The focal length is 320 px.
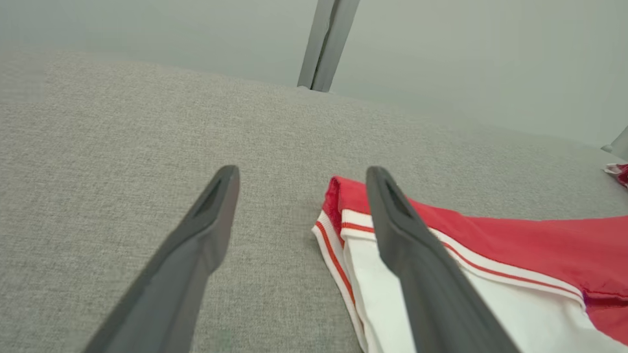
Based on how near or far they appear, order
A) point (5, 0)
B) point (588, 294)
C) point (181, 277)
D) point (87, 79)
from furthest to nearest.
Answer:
point (5, 0) → point (87, 79) → point (588, 294) → point (181, 277)

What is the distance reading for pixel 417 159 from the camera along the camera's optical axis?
0.317 metres

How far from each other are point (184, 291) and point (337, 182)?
154 millimetres

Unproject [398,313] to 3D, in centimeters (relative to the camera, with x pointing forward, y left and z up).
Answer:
(17.3, -4.5, -7.3)

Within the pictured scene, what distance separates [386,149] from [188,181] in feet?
0.630

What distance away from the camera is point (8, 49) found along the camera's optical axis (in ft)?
0.956

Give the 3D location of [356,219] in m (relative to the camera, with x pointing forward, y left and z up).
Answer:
(0.190, -0.025, -0.025)

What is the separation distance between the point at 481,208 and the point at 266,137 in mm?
198

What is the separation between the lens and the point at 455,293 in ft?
0.215

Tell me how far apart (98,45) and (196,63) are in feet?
0.609

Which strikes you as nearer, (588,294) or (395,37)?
(588,294)

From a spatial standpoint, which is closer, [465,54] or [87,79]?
[87,79]

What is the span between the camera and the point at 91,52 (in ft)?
1.085

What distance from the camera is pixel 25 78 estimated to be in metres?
0.259

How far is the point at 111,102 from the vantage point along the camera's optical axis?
260 millimetres

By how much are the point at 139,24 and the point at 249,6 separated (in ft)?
0.691

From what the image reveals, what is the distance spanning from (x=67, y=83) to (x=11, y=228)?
0.171 metres

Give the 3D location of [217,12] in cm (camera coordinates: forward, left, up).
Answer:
(56.4, 18.1, 30.9)

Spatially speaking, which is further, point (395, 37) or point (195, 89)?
point (395, 37)

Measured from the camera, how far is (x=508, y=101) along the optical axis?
82.7 centimetres

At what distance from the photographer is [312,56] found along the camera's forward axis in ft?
2.160

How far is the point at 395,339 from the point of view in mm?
163

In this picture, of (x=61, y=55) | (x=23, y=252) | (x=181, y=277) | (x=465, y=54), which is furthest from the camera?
(x=465, y=54)
